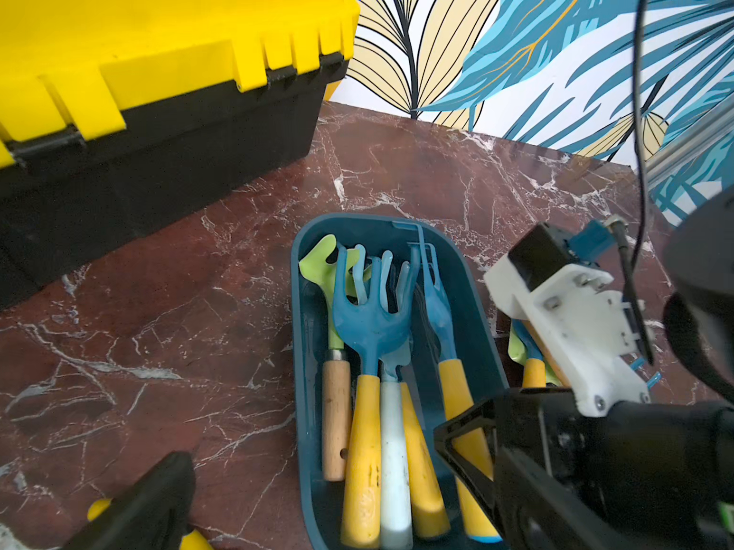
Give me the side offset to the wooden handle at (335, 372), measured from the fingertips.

Measured left/right from the fingertips, the wooden handle at (335, 372) sits 0.6 centimeters left.

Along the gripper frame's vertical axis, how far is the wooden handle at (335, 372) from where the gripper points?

The up/down move of the end effector in its own frame that lines it up with the wooden handle at (335, 372) is 8.6 centimeters down.

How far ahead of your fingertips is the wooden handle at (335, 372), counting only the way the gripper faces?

To be level with the wooden handle at (335, 372), the gripper must still advance 13.5 centimeters.

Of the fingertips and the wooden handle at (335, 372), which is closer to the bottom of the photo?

The fingertips are closer to the bottom edge than the wooden handle at (335, 372).

